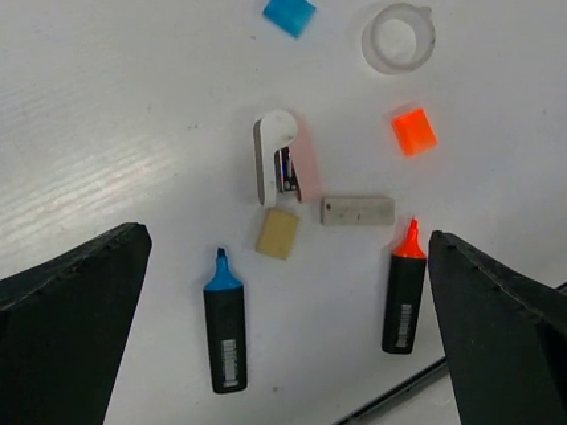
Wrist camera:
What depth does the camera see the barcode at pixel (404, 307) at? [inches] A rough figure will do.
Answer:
About 15 inches.
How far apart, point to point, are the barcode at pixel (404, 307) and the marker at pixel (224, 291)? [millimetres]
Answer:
About 133 millimetres.
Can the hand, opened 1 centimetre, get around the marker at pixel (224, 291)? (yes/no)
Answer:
No.
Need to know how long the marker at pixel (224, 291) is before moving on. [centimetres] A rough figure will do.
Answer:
About 10 centimetres.
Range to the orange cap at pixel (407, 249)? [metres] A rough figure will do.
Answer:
About 0.39 metres.
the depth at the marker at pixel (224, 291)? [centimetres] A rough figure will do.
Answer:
About 35 centimetres.
